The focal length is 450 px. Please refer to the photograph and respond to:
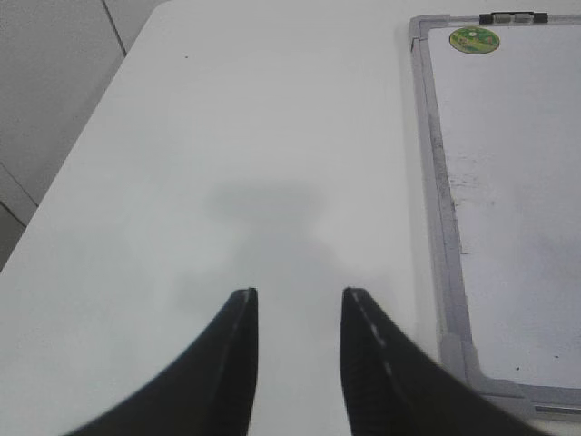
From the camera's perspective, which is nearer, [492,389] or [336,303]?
[492,389]

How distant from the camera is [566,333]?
0.300m

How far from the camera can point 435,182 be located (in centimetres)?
38.7

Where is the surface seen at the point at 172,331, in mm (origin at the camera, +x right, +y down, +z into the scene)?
(-85, 94, 325)

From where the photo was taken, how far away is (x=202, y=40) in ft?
1.889

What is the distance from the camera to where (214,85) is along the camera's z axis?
0.512 m

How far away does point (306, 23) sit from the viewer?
1.915ft

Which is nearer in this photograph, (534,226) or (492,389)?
(492,389)

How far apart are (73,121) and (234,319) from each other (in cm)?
56.4

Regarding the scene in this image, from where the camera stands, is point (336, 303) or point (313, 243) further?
point (313, 243)

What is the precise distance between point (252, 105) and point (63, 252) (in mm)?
235

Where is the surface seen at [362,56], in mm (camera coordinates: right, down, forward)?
(85, -171, 527)

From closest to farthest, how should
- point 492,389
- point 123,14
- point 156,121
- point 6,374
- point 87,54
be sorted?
point 492,389, point 6,374, point 156,121, point 87,54, point 123,14

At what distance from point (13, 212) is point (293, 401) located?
394 mm

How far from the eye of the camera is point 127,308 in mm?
339

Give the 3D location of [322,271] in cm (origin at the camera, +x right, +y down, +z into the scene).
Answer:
(2.5, 5.3, 34.8)

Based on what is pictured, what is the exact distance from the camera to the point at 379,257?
352 millimetres

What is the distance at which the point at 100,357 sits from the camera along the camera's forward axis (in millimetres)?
316

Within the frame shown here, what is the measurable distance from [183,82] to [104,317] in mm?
292

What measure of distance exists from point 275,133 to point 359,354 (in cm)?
37.4

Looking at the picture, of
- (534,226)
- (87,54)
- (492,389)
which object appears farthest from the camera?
(87,54)

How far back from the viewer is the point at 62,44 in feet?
1.793

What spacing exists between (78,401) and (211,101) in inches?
12.51
